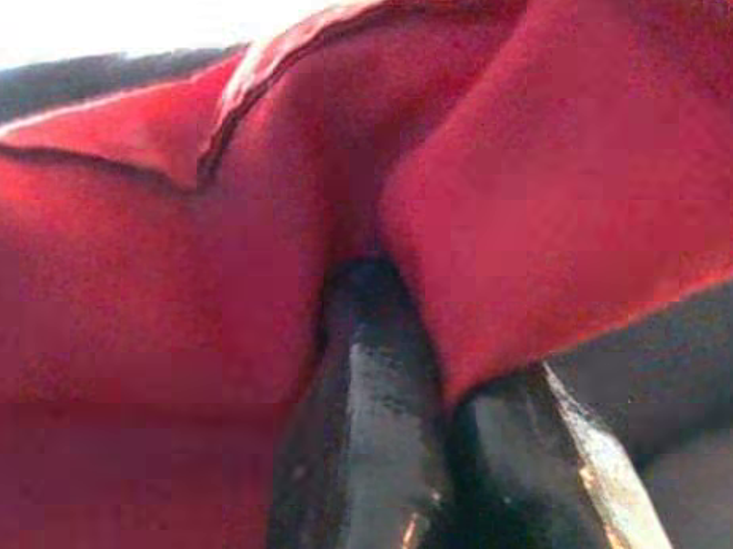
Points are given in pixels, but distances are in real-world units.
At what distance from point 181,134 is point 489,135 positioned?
0.133 feet

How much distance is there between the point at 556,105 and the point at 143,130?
5.2cm

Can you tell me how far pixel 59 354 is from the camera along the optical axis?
0.09 metres

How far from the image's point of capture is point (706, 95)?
0.06m

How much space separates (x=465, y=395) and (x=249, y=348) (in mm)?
36

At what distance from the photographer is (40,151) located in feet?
0.27

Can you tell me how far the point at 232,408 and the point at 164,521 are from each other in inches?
0.76

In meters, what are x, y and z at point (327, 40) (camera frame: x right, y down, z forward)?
(-0.005, -0.029, 0.078)

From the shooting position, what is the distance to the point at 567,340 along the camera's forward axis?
0.209ft

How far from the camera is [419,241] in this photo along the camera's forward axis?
0.07 metres

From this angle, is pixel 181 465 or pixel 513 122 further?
pixel 181 465

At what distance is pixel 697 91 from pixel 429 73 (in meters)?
0.03

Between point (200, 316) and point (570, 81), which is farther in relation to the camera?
point (200, 316)

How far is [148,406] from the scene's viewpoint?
0.09 metres

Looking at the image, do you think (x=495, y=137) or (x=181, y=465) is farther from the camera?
(x=181, y=465)

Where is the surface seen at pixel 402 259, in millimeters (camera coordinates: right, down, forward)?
(4, -2, 77)

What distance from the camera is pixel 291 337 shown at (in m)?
0.09

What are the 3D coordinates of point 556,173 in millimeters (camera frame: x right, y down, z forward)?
(19, -10, 66)

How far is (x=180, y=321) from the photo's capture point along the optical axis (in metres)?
0.09

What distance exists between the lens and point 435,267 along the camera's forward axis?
7.0 centimetres

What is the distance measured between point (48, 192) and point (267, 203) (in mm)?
29
